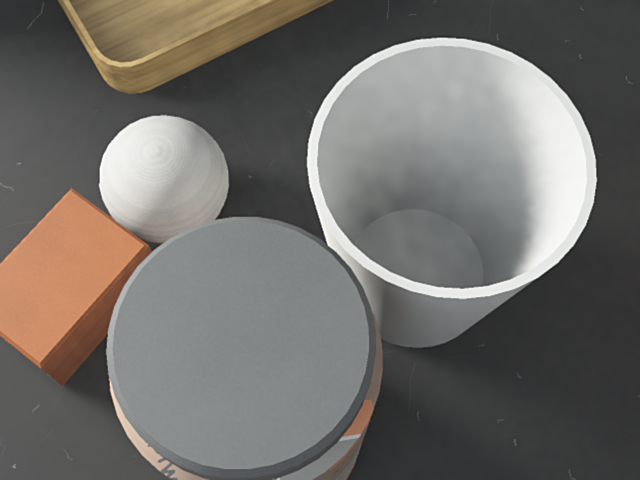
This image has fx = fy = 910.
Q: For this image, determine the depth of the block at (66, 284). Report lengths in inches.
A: 13.8 inches
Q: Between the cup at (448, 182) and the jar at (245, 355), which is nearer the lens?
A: The jar
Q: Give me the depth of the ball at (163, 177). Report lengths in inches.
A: 13.7 inches
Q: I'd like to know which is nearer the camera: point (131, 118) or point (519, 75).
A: Point (519, 75)
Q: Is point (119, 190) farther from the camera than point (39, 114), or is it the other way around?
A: Point (39, 114)
